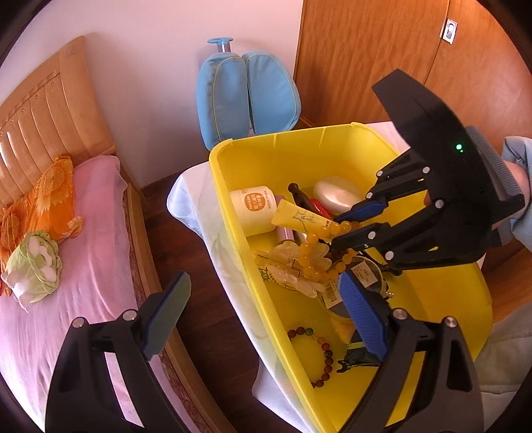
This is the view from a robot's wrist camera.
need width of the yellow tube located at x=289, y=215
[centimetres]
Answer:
Around 2.3 cm.
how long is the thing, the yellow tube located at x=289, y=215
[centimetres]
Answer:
Around 4.5 cm.
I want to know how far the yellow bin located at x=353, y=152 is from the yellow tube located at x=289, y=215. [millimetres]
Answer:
Around 170 mm.
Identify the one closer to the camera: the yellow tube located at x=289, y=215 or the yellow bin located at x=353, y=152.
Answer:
The yellow tube.
